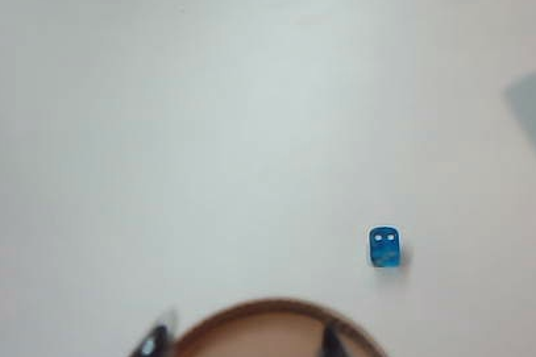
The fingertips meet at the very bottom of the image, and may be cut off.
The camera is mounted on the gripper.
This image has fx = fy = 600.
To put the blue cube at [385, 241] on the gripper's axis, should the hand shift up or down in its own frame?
In the gripper's own frame, the vertical direction toward the blue cube at [385, 241] is down.
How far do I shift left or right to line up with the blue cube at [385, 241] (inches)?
Roughly 1.6 in to the right for the blue cube at [385, 241].
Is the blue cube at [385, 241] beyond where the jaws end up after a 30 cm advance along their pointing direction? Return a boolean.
False
